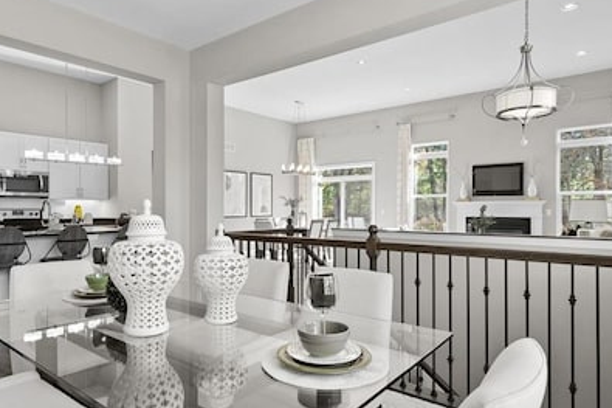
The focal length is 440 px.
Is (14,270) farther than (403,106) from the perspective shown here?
No

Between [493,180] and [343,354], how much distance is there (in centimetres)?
674

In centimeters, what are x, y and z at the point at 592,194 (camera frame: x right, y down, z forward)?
(413, -13, 673)

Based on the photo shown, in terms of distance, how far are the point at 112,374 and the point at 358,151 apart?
26.8ft

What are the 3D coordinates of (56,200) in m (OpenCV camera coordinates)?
(-4.10, -0.05, 6.90)

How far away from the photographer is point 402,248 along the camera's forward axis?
2832 millimetres

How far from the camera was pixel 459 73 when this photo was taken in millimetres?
6413

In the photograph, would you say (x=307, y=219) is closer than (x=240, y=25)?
No

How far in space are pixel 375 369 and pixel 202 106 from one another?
3070 mm

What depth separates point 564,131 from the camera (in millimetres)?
6920

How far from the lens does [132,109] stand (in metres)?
7.40

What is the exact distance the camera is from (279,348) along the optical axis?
148 cm

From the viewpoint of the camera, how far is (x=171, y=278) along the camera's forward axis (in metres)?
1.59

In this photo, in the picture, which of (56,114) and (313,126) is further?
(313,126)

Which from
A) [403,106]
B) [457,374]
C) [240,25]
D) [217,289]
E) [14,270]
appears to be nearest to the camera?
[217,289]

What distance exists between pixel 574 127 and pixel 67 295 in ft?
23.3

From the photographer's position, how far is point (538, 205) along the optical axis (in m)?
7.01

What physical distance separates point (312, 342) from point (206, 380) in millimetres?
330

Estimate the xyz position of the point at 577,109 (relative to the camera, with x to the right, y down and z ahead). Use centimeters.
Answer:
(395, -138, 680)

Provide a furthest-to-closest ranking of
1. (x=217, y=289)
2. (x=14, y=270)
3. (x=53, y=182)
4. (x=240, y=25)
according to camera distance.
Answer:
(x=53, y=182) → (x=240, y=25) → (x=14, y=270) → (x=217, y=289)

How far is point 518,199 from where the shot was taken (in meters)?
7.14

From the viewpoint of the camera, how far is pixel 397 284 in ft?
14.5

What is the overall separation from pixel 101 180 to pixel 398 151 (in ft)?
17.8
